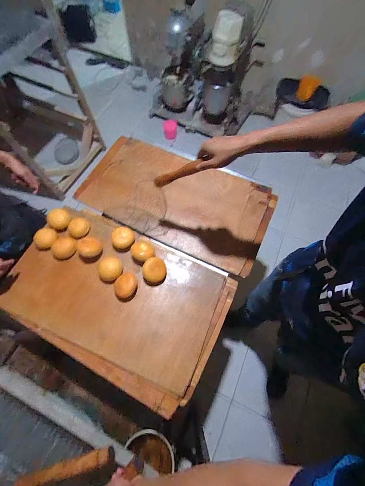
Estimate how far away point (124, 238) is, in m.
0.783
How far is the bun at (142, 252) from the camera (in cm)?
79.0
